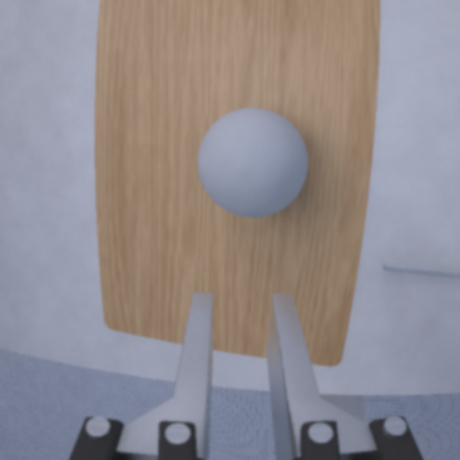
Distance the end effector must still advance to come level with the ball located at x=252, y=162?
0.115 metres
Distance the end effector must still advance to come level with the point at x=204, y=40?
0.206 metres
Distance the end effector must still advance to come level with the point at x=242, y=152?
0.118 metres
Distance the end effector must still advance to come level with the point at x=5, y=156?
0.230 metres
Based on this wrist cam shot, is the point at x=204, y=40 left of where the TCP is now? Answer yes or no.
yes
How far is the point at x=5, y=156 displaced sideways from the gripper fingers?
left by 0.206 metres
